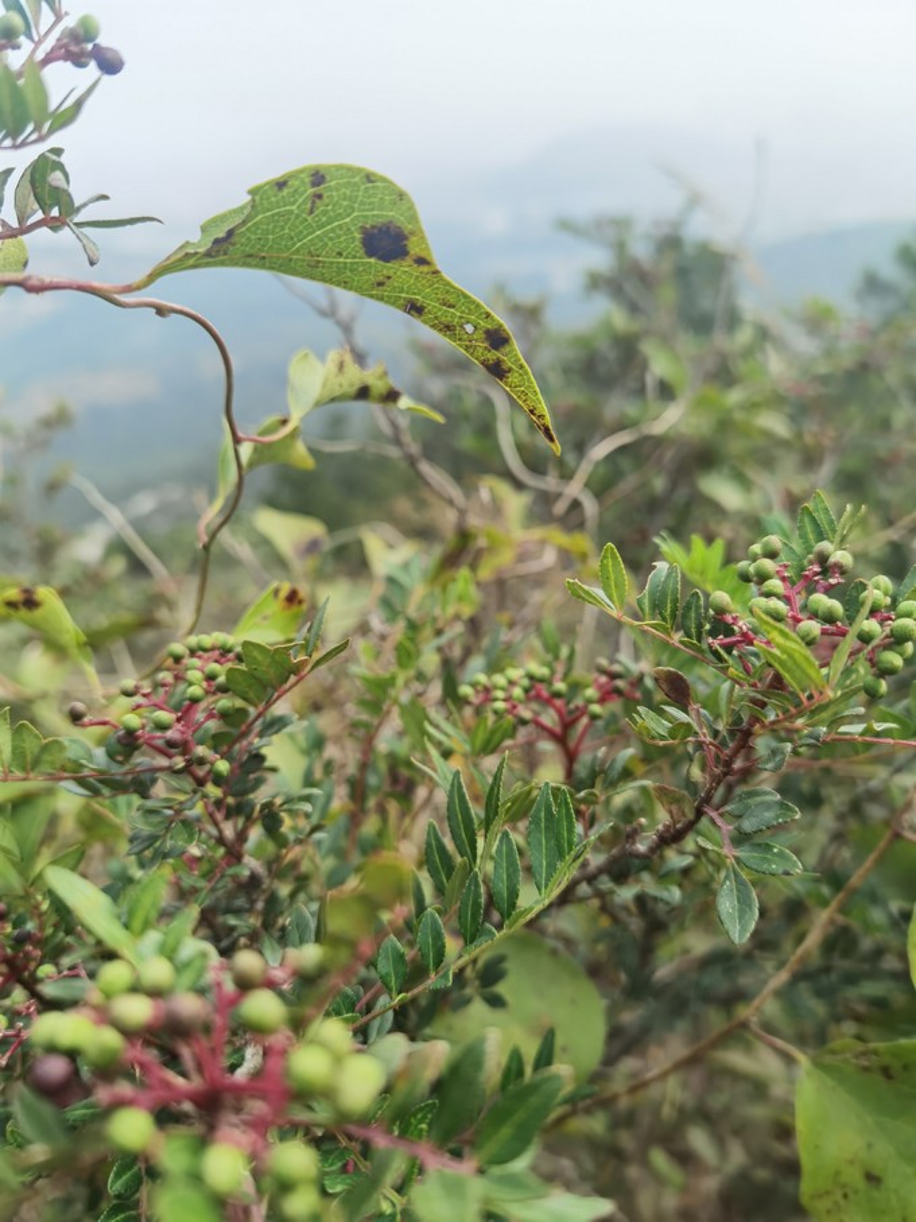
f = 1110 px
I want to know how far the berry cluster at (179, 712) is from the unripe fruit cluster at (546, 693). (Unit: mm) A rough figure will do. Tell me briefly. Around 83 mm, point to point.
Depth-wise, which is further back, the green leaflet at (358, 259) or the unripe fruit cluster at (546, 693)? Tell me briefly. the unripe fruit cluster
Between point (674, 813) and the green leaflet at (358, 259), what's the distance, in mm? A rough figure will do. Tell me briefly. Straight line: 122 mm.
Checking: how far is point (674, 813) from my camera right now, in mm? A rough figure will do. Tell me briefly. Depth: 210 mm.
Give me the depth of the berry cluster at (179, 712). (Unit: mm) A rough figure will do. Tell me briefly. 224 mm from the camera.
What is the distance between the camera and point (0, 33), in mm? A rough figure will do. Tell me briefly. Roughly 196 mm.
distance from camera to point (550, 1012), in mm? A rough figure will do. Tell me briefly. Estimated at 254 mm.
